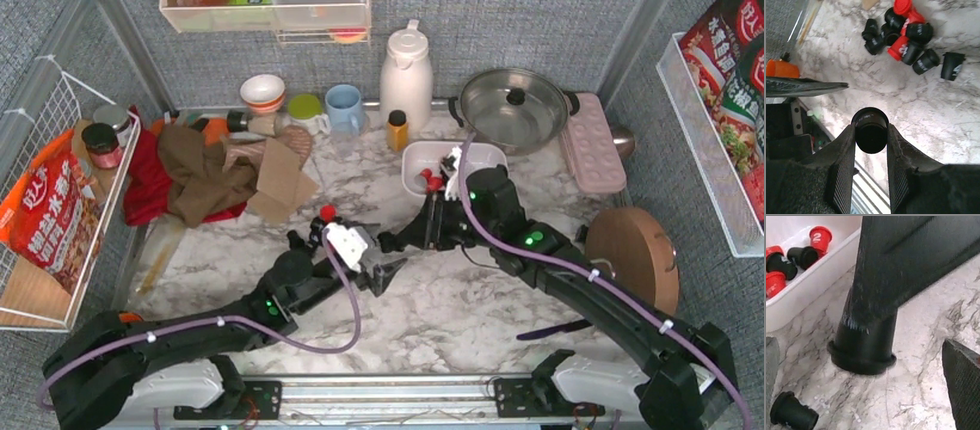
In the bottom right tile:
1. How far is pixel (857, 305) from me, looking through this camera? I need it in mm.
149 mm.
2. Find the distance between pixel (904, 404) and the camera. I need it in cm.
About 34.4 cm.
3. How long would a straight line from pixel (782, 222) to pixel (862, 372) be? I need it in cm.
42.2 cm
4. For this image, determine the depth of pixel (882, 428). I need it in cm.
It's 33.0 cm away.
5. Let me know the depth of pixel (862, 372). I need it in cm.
Pixel (862, 372) sits about 16.3 cm away.
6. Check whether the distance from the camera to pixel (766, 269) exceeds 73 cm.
No.
